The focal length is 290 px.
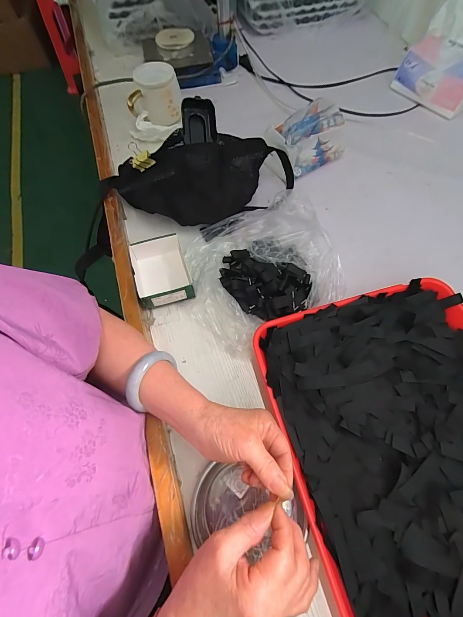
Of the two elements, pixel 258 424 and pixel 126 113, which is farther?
pixel 126 113

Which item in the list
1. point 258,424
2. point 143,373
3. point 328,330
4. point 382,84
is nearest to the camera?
point 258,424

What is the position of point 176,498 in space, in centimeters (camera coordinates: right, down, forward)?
(-6.2, 21.6, 32.7)

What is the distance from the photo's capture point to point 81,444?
23.2 centimetres

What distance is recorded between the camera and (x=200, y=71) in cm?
65.1

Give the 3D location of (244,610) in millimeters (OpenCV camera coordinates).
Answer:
(9, 217, 207)

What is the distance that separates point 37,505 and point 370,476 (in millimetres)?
328

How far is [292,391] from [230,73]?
2.408 feet

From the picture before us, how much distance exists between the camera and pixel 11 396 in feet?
0.651

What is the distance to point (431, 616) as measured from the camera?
29.3 centimetres

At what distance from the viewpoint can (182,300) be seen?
44.9cm

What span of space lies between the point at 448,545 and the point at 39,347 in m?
0.451

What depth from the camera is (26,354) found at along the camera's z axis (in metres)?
0.232

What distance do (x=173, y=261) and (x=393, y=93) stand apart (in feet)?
2.059

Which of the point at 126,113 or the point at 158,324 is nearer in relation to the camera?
the point at 158,324

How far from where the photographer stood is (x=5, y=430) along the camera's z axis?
185 millimetres

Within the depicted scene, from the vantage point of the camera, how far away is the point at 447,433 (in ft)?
1.102

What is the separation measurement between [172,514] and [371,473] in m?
0.230

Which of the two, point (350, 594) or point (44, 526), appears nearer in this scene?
point (44, 526)

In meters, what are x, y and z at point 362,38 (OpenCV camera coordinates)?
(0.354, -0.731, 0.777)

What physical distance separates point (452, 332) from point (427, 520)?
0.237 metres

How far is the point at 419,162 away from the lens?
0.536 metres

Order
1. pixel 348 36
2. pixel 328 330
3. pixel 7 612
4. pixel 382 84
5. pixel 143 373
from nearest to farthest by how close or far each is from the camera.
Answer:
pixel 7 612 → pixel 143 373 → pixel 328 330 → pixel 382 84 → pixel 348 36
